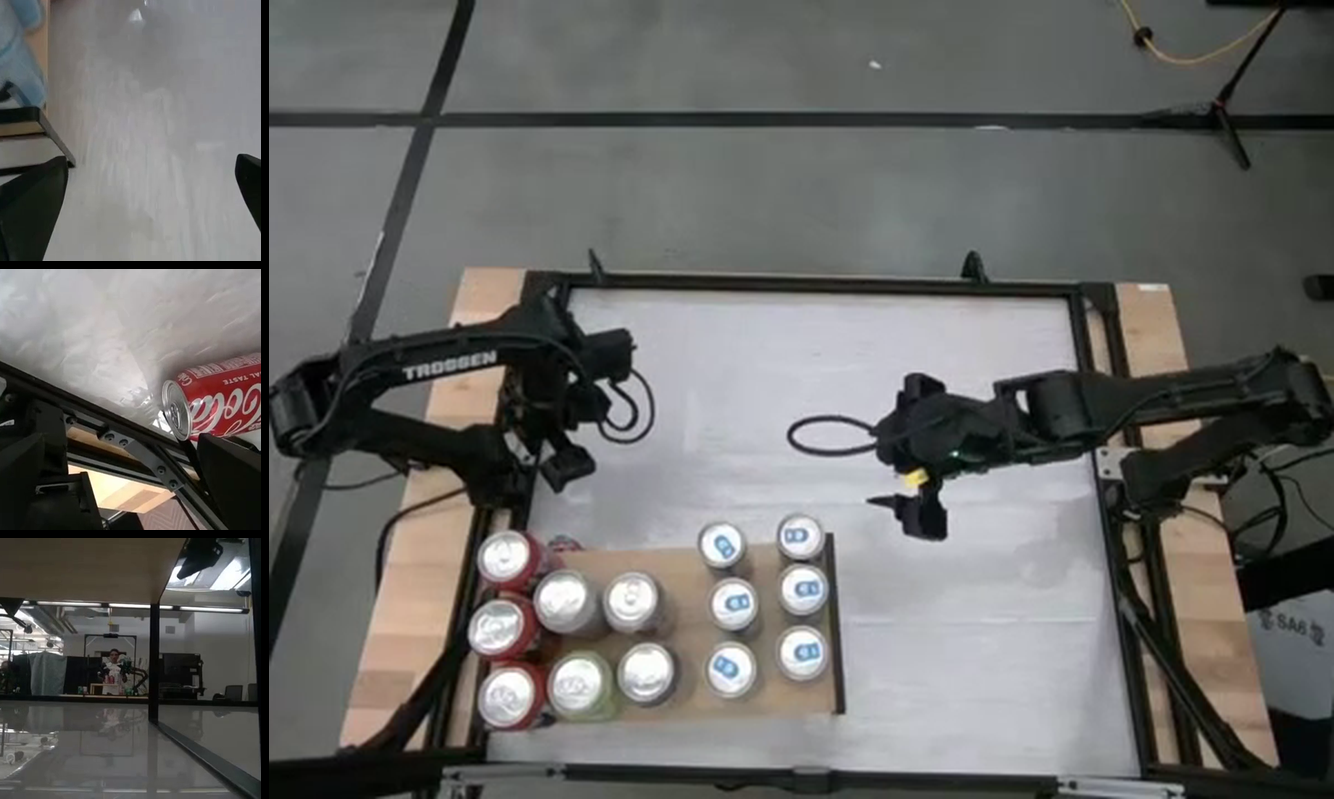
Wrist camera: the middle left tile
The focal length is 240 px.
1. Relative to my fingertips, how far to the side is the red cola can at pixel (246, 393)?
Right by 4.3 in
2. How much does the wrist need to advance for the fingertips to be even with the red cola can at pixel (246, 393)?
Roughly 3.1 in
